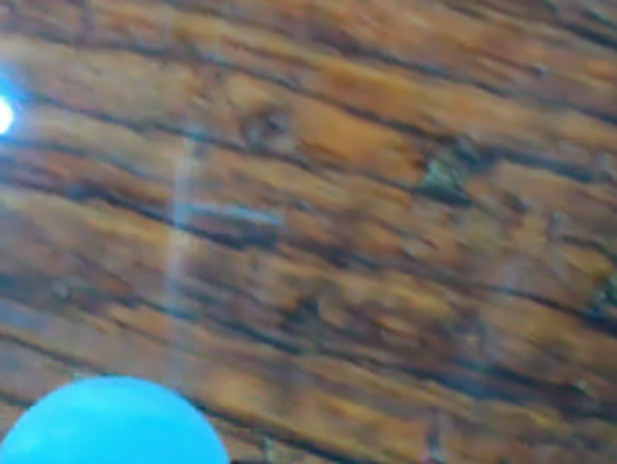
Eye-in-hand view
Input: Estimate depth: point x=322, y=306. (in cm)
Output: 44.6
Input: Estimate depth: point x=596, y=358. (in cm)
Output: 46.2
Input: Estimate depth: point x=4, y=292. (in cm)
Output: 43.9
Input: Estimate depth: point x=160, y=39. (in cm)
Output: 38.3
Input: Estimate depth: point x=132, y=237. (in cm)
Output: 42.7
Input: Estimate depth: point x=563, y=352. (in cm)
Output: 46.0
